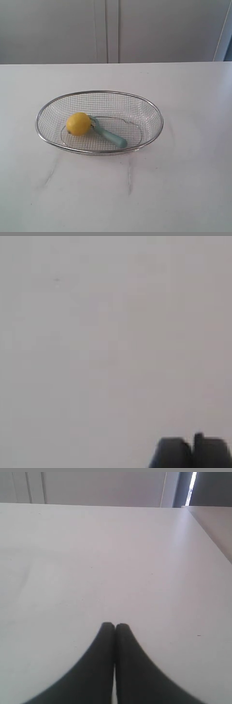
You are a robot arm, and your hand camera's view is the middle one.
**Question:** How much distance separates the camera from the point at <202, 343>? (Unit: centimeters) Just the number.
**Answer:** 27.2

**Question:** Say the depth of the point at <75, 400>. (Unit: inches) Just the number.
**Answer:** 10.5

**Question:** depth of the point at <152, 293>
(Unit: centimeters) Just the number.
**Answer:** 29.9

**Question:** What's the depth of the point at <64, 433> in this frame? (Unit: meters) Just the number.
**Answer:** 0.257

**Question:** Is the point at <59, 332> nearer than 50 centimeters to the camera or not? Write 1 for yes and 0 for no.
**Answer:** 1

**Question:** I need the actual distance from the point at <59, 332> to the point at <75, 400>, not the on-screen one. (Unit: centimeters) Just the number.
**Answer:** 4.1

